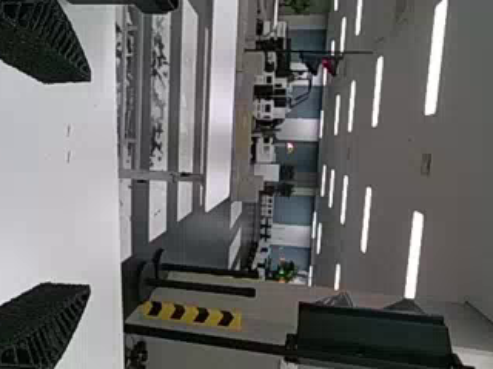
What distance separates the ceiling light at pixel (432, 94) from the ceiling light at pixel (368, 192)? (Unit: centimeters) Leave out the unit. 289.3
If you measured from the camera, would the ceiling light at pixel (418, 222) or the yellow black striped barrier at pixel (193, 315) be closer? yellow black striped barrier
